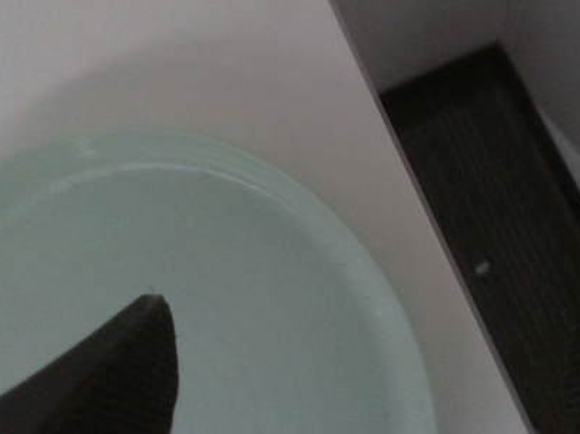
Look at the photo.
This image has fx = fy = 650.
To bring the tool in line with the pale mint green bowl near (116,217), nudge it left.
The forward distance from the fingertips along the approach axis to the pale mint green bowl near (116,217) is 10 centimeters.
